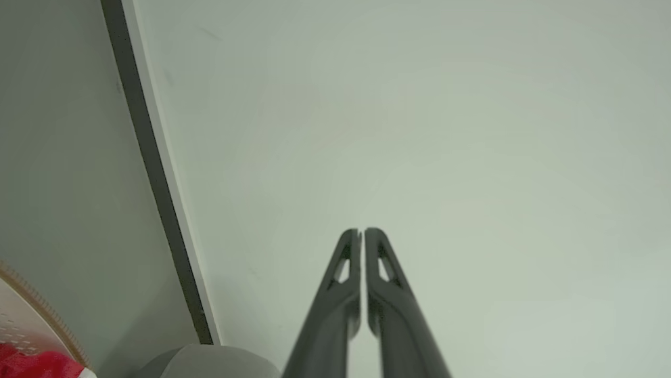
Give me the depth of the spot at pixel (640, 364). about 88 cm
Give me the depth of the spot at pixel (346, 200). about 76 cm
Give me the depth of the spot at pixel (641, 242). about 72 cm
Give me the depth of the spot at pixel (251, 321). about 94 cm
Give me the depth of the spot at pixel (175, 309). about 87 cm
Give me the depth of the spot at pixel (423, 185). about 73 cm
